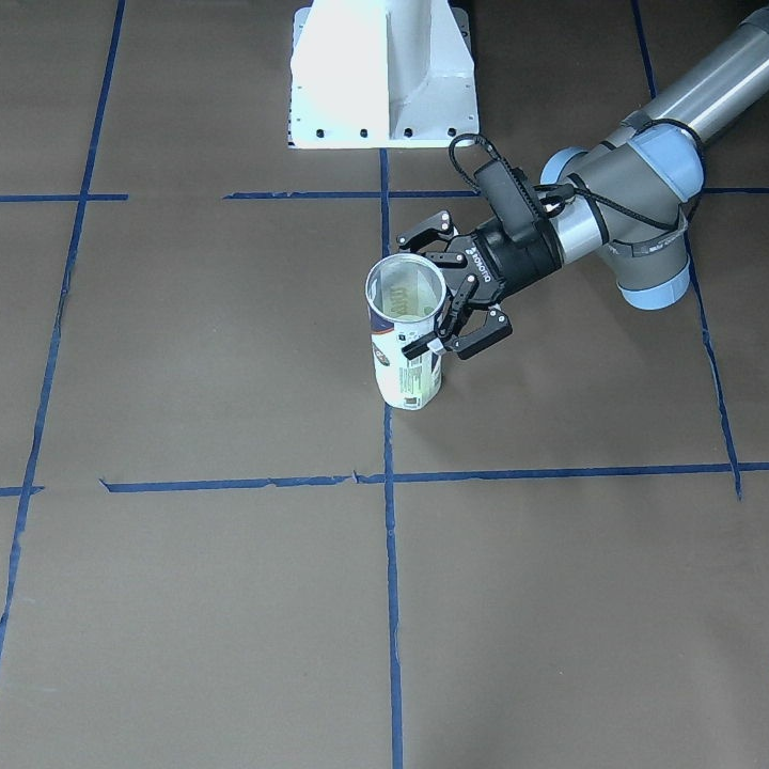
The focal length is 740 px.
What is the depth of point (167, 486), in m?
0.819
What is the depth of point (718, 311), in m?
0.945
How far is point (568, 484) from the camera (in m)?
0.843
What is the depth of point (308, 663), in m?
0.751
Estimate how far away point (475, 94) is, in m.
1.060
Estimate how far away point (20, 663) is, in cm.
74.2
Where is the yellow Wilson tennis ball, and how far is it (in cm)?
(401, 298), 76.5 cm
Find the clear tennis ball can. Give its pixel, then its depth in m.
(406, 293), 0.762 m
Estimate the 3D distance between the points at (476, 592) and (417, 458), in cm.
16.2
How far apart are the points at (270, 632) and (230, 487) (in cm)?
16.5
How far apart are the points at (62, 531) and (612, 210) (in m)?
0.658
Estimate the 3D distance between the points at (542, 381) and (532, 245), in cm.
24.5
